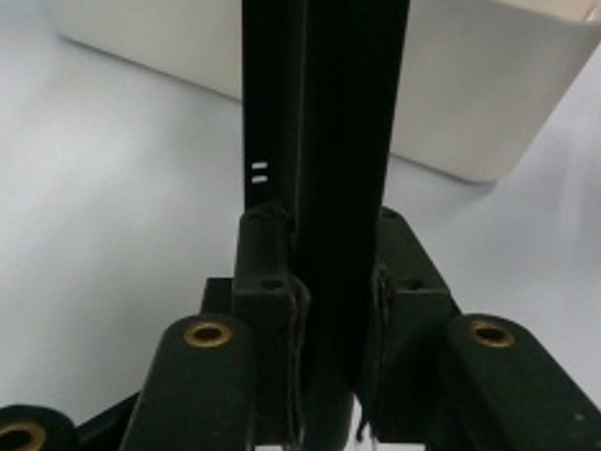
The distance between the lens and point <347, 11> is 6.1 cm.
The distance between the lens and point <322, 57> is 6.4 cm.
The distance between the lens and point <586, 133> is 30.7 cm.
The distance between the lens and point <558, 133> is 30.5 cm.
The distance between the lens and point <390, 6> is 6.1 cm.
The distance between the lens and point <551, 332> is 23.0 cm.
